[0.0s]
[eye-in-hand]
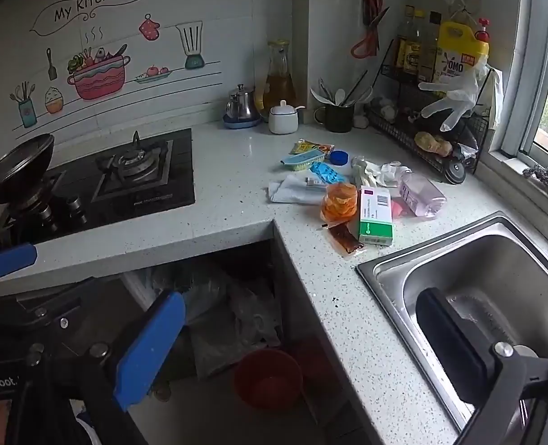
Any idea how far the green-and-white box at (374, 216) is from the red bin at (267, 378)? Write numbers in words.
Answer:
Eighty-one centimetres
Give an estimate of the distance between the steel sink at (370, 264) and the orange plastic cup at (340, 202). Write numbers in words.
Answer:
Twelve centimetres
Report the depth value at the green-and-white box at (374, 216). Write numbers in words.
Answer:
Forty-four centimetres
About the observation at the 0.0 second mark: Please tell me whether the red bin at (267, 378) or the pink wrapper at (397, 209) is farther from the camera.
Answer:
The red bin
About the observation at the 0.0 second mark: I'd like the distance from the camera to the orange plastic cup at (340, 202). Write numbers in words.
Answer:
Forty-five centimetres
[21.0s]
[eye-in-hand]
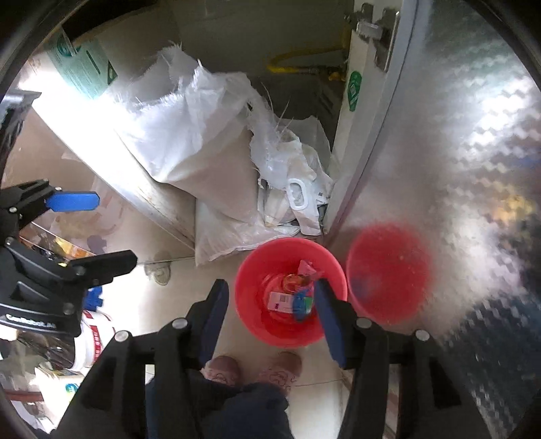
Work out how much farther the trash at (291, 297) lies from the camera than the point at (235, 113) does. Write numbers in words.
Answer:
Thirty-three centimetres
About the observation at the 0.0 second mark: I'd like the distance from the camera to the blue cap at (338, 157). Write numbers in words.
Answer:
Sixty-three centimetres
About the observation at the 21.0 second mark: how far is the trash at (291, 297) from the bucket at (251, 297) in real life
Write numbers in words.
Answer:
Fourteen centimetres
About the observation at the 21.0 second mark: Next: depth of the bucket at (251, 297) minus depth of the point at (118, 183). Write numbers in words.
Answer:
Twenty-three centimetres
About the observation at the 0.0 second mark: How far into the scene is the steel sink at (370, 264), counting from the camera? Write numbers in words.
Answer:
Forty centimetres
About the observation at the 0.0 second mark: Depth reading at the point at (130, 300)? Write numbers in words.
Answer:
Fifty-six centimetres
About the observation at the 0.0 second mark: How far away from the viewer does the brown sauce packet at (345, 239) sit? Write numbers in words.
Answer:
Forty-four centimetres
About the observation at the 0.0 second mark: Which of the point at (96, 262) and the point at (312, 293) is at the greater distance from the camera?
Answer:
The point at (96, 262)
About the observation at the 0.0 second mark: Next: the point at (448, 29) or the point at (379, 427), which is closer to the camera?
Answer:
The point at (379, 427)
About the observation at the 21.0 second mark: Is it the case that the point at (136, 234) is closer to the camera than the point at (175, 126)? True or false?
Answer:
False
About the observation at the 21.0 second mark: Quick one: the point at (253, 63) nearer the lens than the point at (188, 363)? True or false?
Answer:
False
